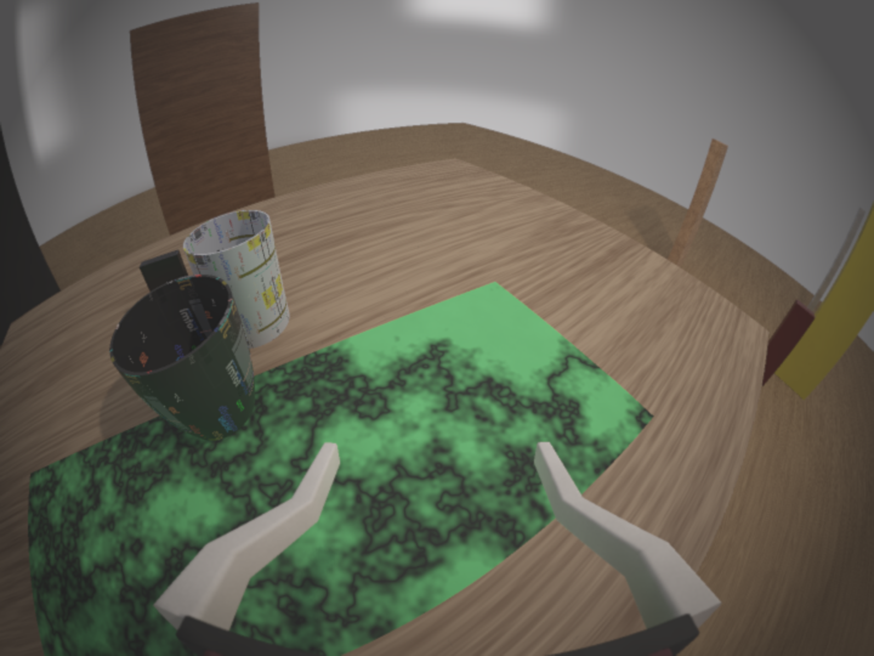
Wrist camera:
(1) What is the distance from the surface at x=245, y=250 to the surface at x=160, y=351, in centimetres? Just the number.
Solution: 10.5
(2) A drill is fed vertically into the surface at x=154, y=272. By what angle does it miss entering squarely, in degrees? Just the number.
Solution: 90
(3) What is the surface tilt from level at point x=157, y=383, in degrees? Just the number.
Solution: 89
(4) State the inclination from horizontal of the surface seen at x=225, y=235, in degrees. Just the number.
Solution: 89
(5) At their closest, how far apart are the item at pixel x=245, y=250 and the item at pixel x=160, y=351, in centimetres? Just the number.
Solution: 1.3
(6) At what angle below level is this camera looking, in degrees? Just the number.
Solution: 43
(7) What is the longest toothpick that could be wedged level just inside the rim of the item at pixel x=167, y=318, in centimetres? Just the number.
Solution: 9.0
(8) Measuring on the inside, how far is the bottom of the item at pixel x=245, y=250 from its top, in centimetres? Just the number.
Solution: 9.7
